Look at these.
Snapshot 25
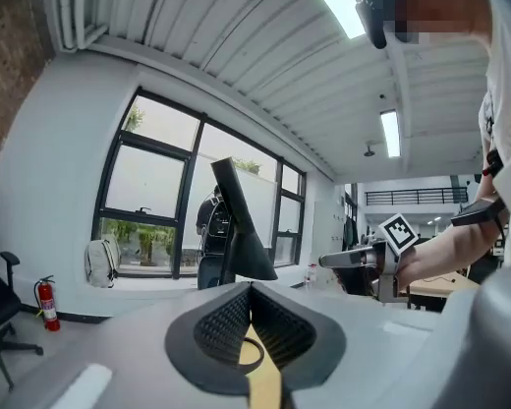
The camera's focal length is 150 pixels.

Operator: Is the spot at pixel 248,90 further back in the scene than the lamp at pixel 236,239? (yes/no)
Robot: yes
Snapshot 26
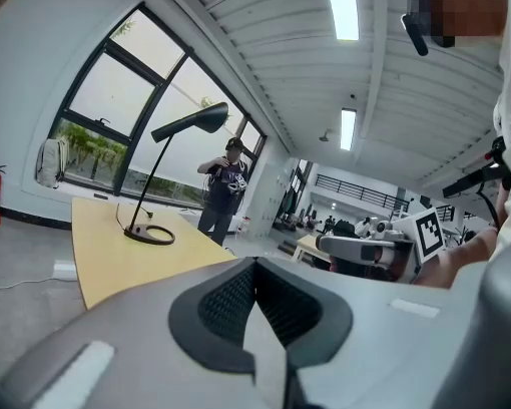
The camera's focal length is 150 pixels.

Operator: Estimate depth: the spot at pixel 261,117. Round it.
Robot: approximately 2.8 meters
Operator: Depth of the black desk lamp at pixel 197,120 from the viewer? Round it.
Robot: approximately 0.5 meters
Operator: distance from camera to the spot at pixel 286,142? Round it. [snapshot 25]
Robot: approximately 2.6 meters
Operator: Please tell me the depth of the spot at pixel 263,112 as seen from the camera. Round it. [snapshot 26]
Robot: approximately 2.7 meters
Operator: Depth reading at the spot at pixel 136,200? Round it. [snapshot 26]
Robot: approximately 1.7 meters
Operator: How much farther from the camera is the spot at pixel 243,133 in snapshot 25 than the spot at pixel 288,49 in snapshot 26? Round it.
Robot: 1.0 meters
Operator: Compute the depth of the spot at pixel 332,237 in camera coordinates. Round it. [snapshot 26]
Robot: approximately 0.2 meters
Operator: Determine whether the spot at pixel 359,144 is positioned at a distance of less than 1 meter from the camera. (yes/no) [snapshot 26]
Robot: no
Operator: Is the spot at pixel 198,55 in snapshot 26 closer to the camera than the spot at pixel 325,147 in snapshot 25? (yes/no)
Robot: yes
